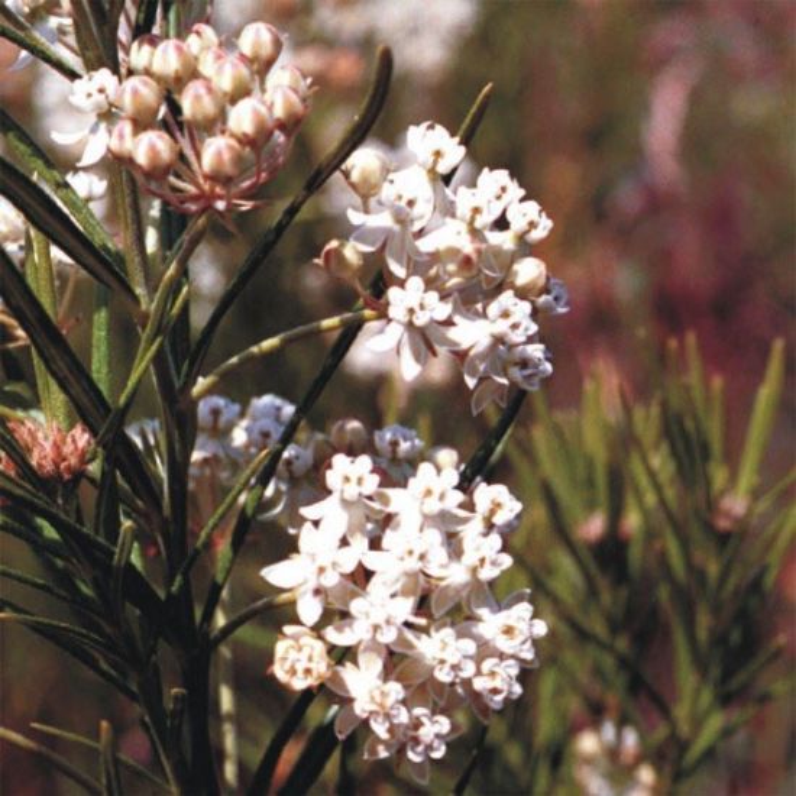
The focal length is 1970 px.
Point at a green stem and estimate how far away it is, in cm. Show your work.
Position in the image: (280, 345)
Opposite edges: (191, 391), (375, 310)
Size in the image = √((375 − 191)² + (391 − 310)²) = 201 px
Physical size ≈ 1.7 cm
Depth = focal length × physical size / size in the image = 1970 × 1.7 / 201 = 16.7 cm
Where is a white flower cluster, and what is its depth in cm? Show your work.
Position in the image: (400, 591)
Opposite edges: (356, 423), (426, 779)
Size in the image = √((426 − 356)² + (779 − 423)²) = 363 px
Physical size ≈ 3.0 cm
Depth = focal length × physical size / size in the image = 1970 × 3.0 / 363 = 16.3 cm
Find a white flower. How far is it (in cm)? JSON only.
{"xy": [397, 217], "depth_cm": 16.3}
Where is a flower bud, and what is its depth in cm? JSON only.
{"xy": [259, 45], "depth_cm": 16.4}
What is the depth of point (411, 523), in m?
0.16
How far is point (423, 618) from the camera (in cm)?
16.3
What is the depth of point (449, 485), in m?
0.16
